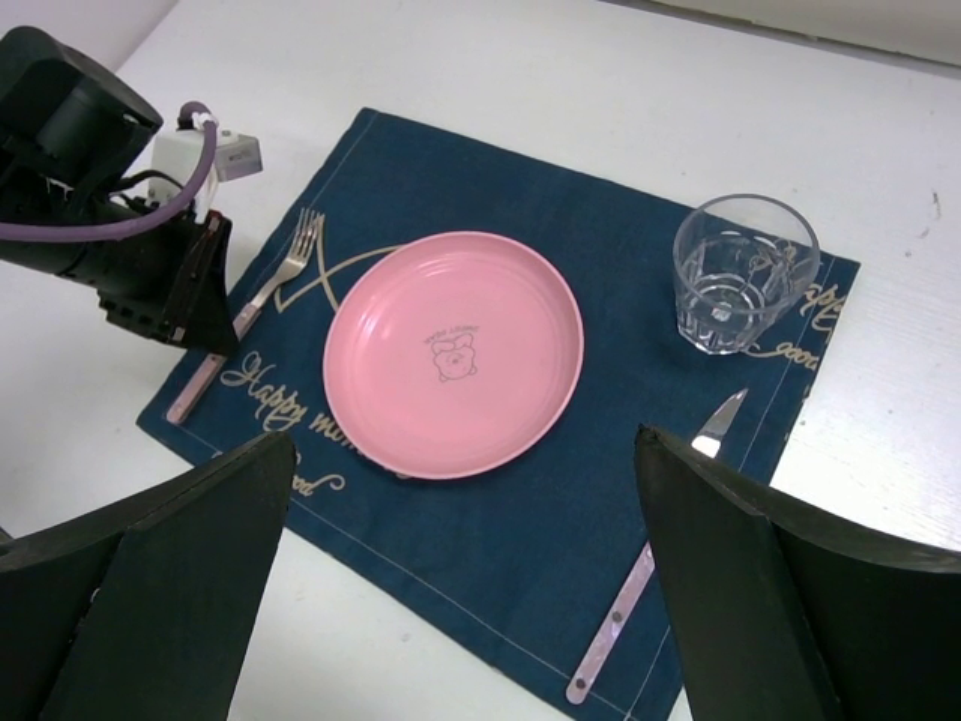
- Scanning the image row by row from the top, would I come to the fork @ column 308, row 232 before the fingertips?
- yes
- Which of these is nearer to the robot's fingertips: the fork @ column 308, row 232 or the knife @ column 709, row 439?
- the knife
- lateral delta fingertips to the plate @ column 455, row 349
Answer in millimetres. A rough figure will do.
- 15 mm to the left
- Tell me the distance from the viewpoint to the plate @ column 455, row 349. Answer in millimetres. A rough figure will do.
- 464 mm
